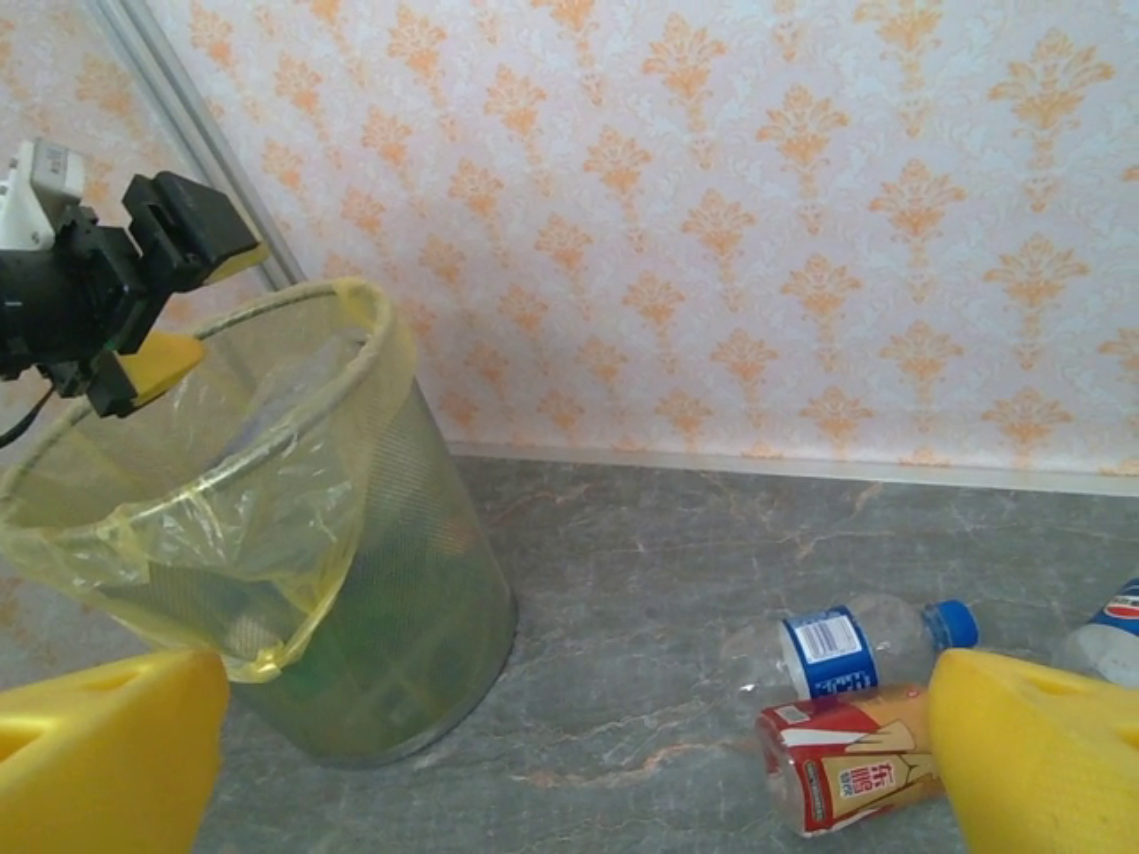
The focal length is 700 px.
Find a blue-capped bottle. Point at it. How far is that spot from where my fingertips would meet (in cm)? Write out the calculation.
Where the fingertips would meet: at (579, 682), depth ≈ 9.3 cm
Blue-capped bottle: at (872, 641), depth ≈ 41.5 cm
Forward = object depth - fingertip depth = 41.5 - 9.3 = 32.2 cm
Right of the fingertips ≈ 17.7 cm
Down from the fingertips ≈ 9.7 cm
Distance = √(forward² + right² + down²) = √(32.2² + 17.7² + 9.7²) = 38.0 cm
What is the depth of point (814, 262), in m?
0.534
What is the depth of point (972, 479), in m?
0.556
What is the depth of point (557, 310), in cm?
67.0
